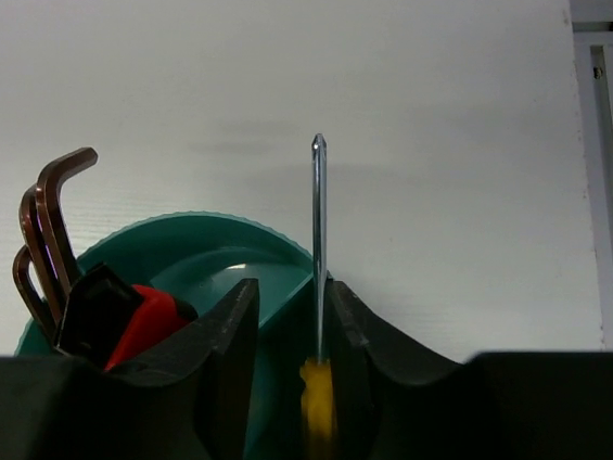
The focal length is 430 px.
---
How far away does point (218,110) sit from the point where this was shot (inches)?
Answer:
It's about 11.4 inches away.
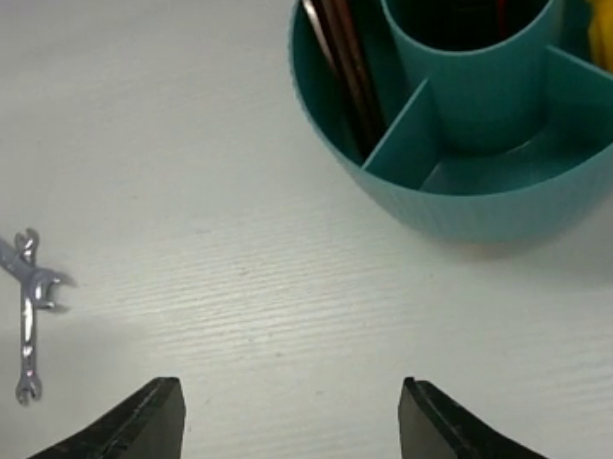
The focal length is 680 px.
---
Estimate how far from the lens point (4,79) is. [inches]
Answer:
I'd estimate 18.0 inches.
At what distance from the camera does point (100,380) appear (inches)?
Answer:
The depth is 14.7 inches.
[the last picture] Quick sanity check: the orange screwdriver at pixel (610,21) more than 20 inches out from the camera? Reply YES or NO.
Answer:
NO
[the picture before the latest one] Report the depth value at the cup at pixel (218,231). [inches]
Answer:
Around 7.6 inches.
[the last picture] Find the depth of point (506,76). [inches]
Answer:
Roughly 9.8 inches.
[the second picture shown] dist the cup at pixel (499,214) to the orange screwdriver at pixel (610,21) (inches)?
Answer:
The distance is about 3.5 inches.
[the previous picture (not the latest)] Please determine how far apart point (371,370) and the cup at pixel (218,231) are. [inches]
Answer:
That's roughly 5.2 inches.
